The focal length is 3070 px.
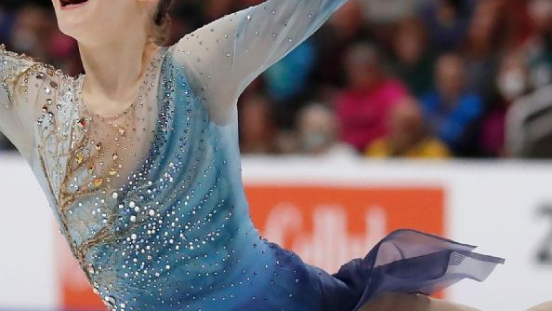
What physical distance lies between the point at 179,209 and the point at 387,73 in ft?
33.9

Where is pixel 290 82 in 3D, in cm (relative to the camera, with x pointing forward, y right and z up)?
(1647, 8, 39)

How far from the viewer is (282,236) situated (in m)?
13.4

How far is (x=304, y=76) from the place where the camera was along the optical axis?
1648 cm

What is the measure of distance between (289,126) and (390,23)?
3.56ft

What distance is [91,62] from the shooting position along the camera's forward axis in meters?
5.93

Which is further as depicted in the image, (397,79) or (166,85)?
(397,79)

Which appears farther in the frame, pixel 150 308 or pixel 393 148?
pixel 393 148

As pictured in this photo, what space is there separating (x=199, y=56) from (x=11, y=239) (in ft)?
27.4

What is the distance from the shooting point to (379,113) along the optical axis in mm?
15309

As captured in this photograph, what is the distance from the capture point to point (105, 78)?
5.94 meters

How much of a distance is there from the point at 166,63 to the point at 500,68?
9530mm

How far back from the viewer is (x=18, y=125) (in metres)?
6.13

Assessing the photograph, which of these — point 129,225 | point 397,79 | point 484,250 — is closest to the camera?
point 129,225

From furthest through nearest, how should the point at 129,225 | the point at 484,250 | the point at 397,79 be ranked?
1. the point at 397,79
2. the point at 484,250
3. the point at 129,225

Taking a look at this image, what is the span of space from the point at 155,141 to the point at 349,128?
9685mm

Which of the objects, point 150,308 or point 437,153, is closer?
point 150,308

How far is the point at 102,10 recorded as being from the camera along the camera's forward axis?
5.73 meters

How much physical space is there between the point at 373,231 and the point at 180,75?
23.8ft

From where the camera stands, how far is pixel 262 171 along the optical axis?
1354 cm

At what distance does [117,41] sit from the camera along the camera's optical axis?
5863 millimetres

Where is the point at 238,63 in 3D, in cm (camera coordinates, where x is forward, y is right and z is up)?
(576, -7, 17)

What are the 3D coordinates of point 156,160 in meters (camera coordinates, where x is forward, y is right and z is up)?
(5.76, -0.22, -0.01)
